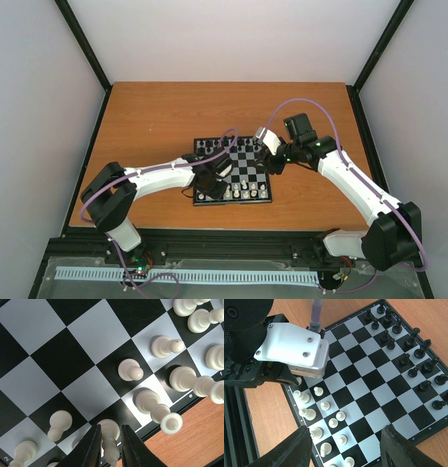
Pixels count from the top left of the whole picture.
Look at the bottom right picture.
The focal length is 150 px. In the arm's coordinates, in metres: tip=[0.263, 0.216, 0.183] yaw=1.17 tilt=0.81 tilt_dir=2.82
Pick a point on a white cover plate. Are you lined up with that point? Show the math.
White cover plate: at (287, 344)
Going straight down, the gripper lands at: (353, 434)
Offset right in the image ≈ -0.064 m
Offset up in the image ≈ 0.088 m
Image right, in the arm's axes = (cos(yaw), sin(yaw)) = (cos(1.17), sin(1.17)) = (0.390, 0.921)
Image up, in the arm's axes = (-sin(yaw), cos(yaw)) = (-0.921, 0.390)
Move = offset right × image right + offset up × image up = -0.064 × (0.390, 0.921) + 0.088 × (-0.921, 0.390) = (-0.106, -0.025) m
Goal = tip + move = (0.263, 0.216) + (-0.106, -0.025) = (0.157, 0.191) m
Distance to move = √((-0.106)² + (-0.025)²) = 0.109 m
Lined up (within 0.02 m)? 0.109 ≥ 0.02, so no
